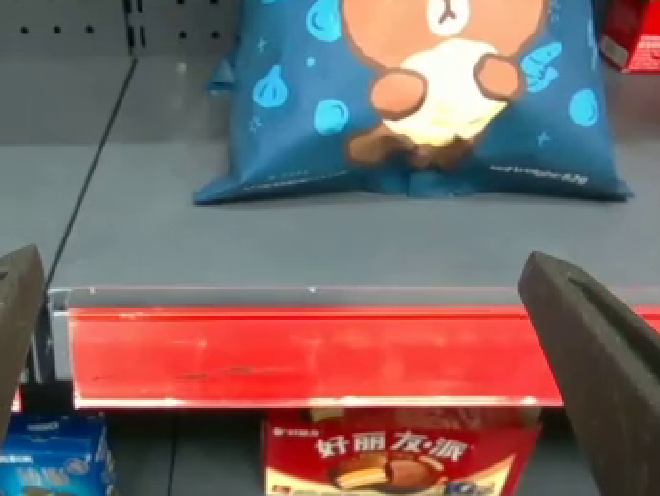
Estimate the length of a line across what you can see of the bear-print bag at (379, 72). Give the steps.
Physical span ≈ 16.6 cm
Edge pixels: (235, 73), (597, 72)
Span in the image = √((597 - 235)² + (73 - 72)²) = 362 px
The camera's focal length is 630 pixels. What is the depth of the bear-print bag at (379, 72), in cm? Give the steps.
Depth = focal length × physical span / span in the image = 630 × 16.6 / 362 = 28.9 cm
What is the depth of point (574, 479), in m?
0.68
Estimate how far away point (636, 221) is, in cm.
30.2
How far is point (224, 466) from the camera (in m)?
0.69
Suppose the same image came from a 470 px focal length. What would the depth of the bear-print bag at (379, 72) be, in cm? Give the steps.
Depth = focal length × physical span / span in the image = 470 × 16.6 / 362 = 21.6 cm
